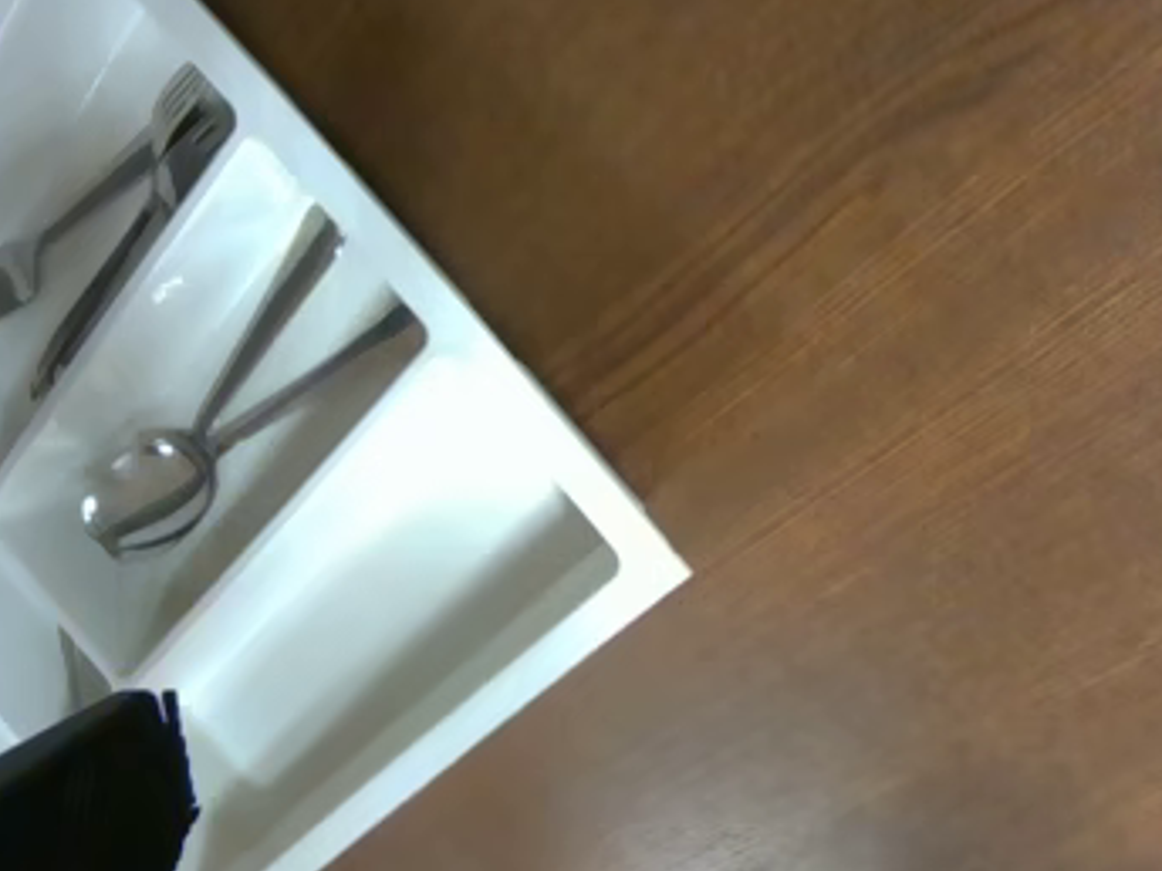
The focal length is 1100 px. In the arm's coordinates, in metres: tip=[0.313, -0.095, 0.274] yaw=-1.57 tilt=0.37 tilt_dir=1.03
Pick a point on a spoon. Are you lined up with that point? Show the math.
Spoon: pixel (146, 504)
Where the gripper would land: (979, 257)
Error right in the picture ≈ -0.338 m
Error up in the picture ≈ -0.123 m
Picture right, in the arm's axes = (cos(yaw), sin(yaw)) = (cos(-1.57), sin(-1.57)) = (0.001, -1.000)
Picture up, in the arm's axes = (-sin(yaw), cos(yaw)) = (1.000, 0.001)
Move = error right × picture right + error up × picture up = -0.338 × (0.001, -1.000) + (-0.123) × (1.000, 0.001) = (-0.123, 0.338) m
New position = tip + move = (0.313, -0.095) + (-0.123, 0.338) = (0.190, 0.243) m
Length of the move = √((-0.123)² + 0.338²) = 0.360 m
Lined up (within 0.02 m)? 0.360 ≥ 0.02, so no
